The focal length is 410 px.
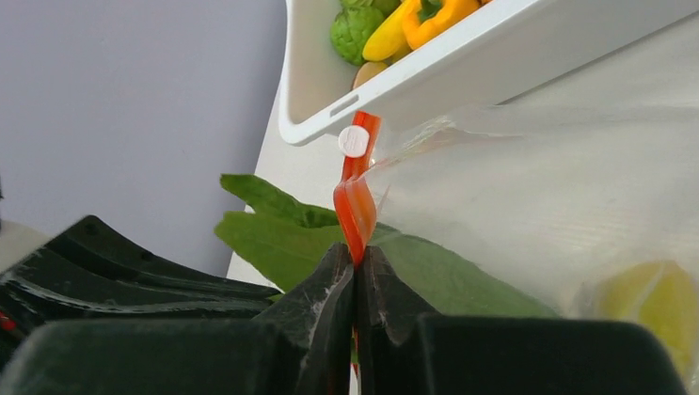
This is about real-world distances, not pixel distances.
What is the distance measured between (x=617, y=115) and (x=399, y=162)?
0.207 m

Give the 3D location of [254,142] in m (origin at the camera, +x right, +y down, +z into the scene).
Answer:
(-0.186, -0.108, 0.806)

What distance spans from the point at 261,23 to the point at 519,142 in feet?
1.975

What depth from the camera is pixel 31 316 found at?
0.611 ft

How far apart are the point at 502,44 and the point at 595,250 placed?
0.563 ft

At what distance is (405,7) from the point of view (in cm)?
41.5

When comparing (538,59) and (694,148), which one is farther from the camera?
(538,59)

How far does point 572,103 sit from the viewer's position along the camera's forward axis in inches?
14.02

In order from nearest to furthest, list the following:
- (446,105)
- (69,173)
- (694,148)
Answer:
(694,148)
(446,105)
(69,173)

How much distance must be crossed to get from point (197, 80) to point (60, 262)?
59.6 centimetres

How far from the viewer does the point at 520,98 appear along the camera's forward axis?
0.395m

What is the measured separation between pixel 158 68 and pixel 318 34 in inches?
13.25

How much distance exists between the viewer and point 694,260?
25.8 cm

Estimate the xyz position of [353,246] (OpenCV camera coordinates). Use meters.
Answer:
(0.001, 0.015, 0.125)

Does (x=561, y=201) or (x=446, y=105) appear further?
(x=446, y=105)

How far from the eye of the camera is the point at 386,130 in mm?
438

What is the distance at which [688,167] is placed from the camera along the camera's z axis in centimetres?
27.7

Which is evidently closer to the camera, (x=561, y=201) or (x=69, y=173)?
(x=561, y=201)

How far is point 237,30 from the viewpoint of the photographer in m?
0.761

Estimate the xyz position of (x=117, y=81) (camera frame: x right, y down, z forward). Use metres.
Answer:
(-0.370, -0.185, 0.656)

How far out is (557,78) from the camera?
0.371 meters

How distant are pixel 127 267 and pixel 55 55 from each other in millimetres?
563

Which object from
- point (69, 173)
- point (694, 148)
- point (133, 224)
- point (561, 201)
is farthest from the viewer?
point (133, 224)
